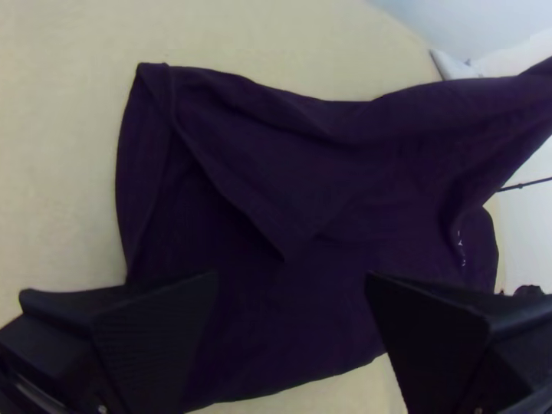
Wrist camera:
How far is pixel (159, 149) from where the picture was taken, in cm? 16.1 cm
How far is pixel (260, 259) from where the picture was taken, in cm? 18.5 cm
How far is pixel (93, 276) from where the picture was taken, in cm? 13.6 cm
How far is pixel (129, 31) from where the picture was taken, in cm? 16.5 cm
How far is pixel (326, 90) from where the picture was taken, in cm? 26.3 cm
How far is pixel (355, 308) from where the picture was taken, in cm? 21.1 cm
